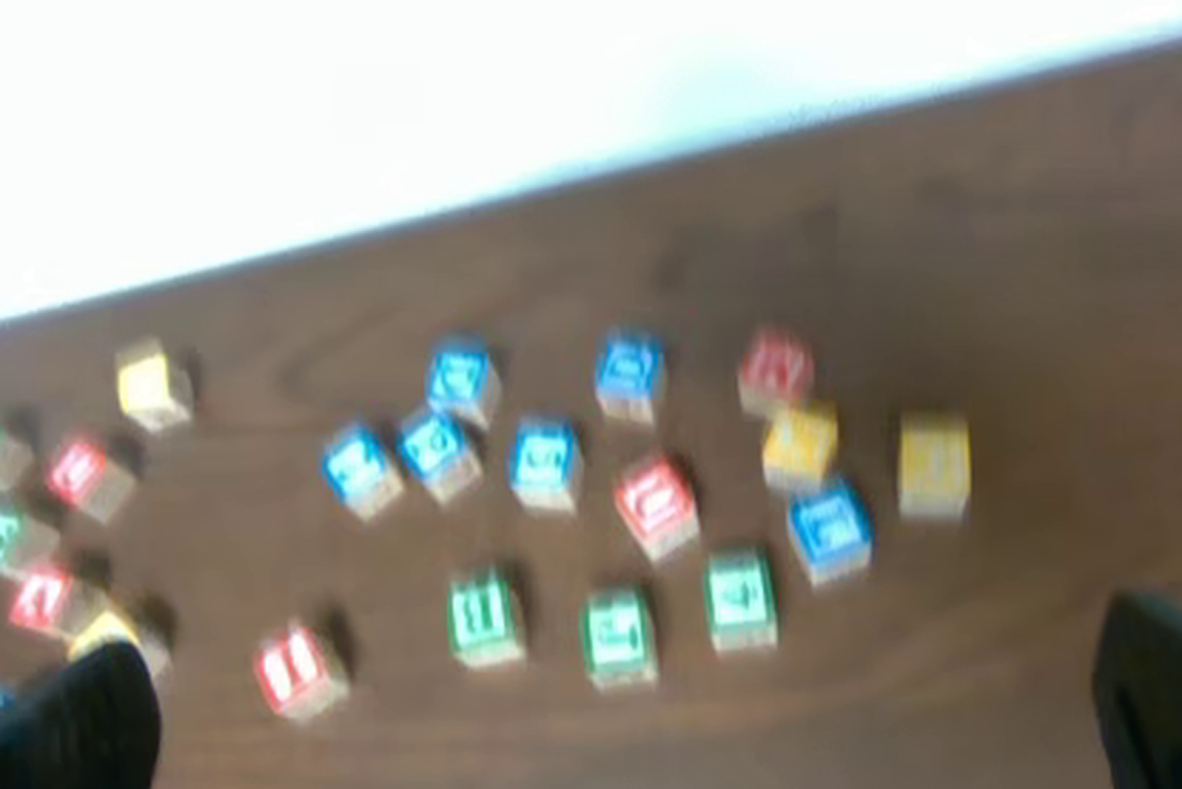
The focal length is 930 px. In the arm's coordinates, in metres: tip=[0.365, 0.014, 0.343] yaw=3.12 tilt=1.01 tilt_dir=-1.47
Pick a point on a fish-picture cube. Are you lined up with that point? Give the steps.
Fish-picture cube: at (357, 465)
Where the gripper would land, going straight down: below the picture
Error right in the picture: about -0.195 m
Error up in the picture: about 0.197 m
Picture right, in the arm's axes = (cos(yaw), sin(yaw)) = (cos(3.12), sin(3.12)) = (-1.000, 0.022)
Picture up, in the arm's axes = (-sin(yaw), cos(yaw)) = (-0.022, -1.000)
Move = error right * picture right + error up * picture up = -0.195 * (-1.000, 0.022) + 0.197 * (-0.022, -1.000) = (0.191, -0.201) m
Goal = tip + move = (0.365, 0.014) + (0.191, -0.201) = (0.556, -0.187) m
Length of the move = sqrt(0.191^2 + (-0.201)^2) = 0.277 m
Lined up (within 0.02 m)? 0.277 >= 0.02, so no
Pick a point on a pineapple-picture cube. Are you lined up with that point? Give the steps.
Pineapple-picture cube: at (482, 602)
Where the gripper would land, going straight down: below the picture
Error right in the picture: about -0.121 m
Error up in the picture: about 0.119 m
Picture right, in the arm's axes = (cos(yaw), sin(yaw)) = (cos(3.12), sin(3.12)) = (-1.000, 0.022)
Picture up, in the arm's axes = (-sin(yaw), cos(yaw)) = (-0.022, -1.000)
Move = error right * picture right + error up * picture up = -0.121 * (-1.000, 0.022) + 0.119 * (-0.022, -1.000) = (0.118, -0.122) m
Goal = tip + move = (0.365, 0.014) + (0.118, -0.122) = (0.483, -0.108) m
Length of the move = sqrt(0.118^2 + (-0.122)^2) = 0.170 m
Lined up (within 0.02 m)? 0.170 >= 0.02, so no
